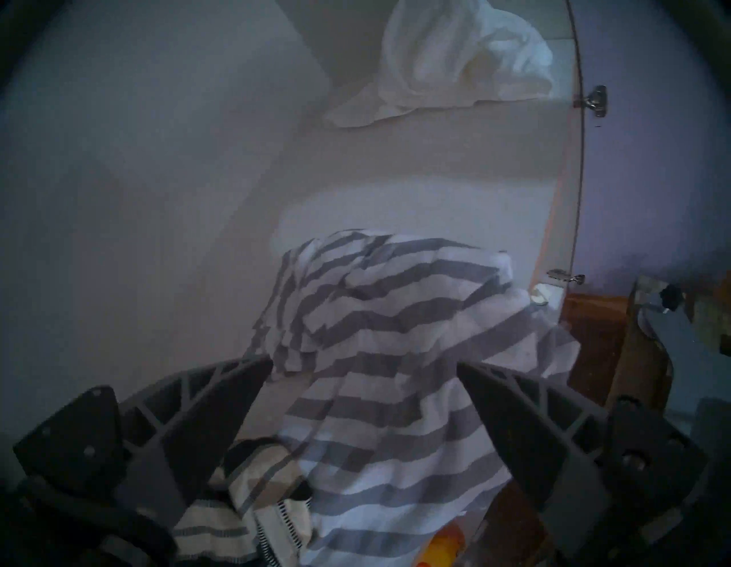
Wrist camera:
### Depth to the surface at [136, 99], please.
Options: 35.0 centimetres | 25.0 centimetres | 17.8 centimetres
35.0 centimetres

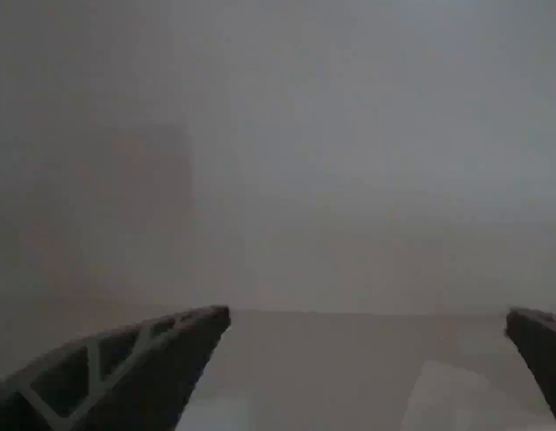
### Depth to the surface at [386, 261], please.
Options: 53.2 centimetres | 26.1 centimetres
53.2 centimetres

